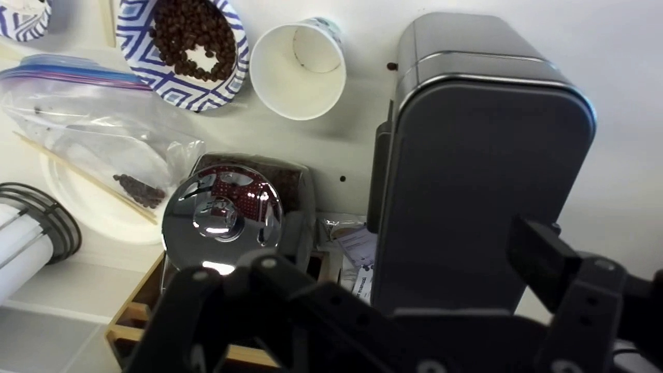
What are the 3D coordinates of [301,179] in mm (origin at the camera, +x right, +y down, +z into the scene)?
(-40, -11, 461)

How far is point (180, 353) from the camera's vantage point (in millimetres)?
80

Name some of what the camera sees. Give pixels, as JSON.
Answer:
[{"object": "dark bar", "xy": [380, 178]}]

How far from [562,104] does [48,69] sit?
54.9 cm

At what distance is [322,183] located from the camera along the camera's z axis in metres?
0.539

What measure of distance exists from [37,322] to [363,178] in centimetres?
58.8

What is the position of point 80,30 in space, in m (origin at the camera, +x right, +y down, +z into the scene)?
(-0.312, -0.194, 0.468)

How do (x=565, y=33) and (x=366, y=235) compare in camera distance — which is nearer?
(x=565, y=33)

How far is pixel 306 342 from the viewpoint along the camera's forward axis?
0.098 m

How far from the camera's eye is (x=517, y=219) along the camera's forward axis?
0.510ft

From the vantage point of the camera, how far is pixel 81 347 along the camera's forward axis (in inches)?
23.38

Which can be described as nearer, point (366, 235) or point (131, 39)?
point (131, 39)

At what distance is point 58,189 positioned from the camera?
1.987 ft

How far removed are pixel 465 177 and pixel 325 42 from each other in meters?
0.251

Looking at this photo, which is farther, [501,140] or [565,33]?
[565,33]

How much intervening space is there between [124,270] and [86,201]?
0.537ft

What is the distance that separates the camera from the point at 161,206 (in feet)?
1.973

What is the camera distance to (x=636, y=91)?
41.1cm
